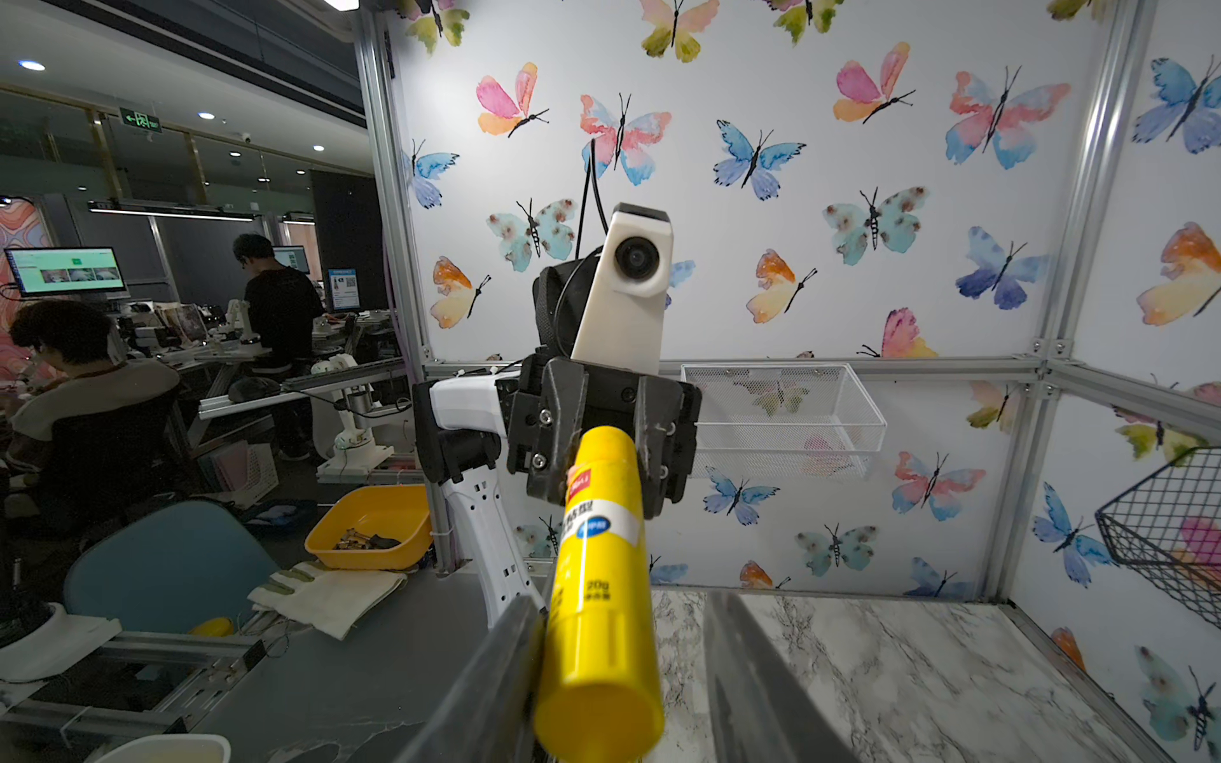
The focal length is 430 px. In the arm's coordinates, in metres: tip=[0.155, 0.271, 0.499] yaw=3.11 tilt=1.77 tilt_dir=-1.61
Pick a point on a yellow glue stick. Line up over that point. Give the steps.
Yellow glue stick: pixel (600, 719)
Spot straight below the gripper: (616, 622)
Error right in the picture ≈ -0.003 m
Error up in the picture ≈ -0.020 m
Picture right, in the arm's axes = (cos(yaw), sin(yaw)) = (cos(3.11), sin(3.11)) = (-1.000, 0.032)
Picture up, in the arm's axes = (-sin(yaw), cos(yaw)) = (-0.032, -1.000)
Move = error right × picture right + error up × picture up = -0.003 × (-1.000, 0.032) + (-0.020) × (-0.032, -1.000) = (0.004, 0.020) m
Target = tip + move = (0.155, 0.271) + (0.004, 0.020) = (0.159, 0.291) m
Distance to move = √(0.004² + 0.020²) = 0.02040 m
Already lined up (within 0.02 m)? 0.02040 ≥ 0.02, so no
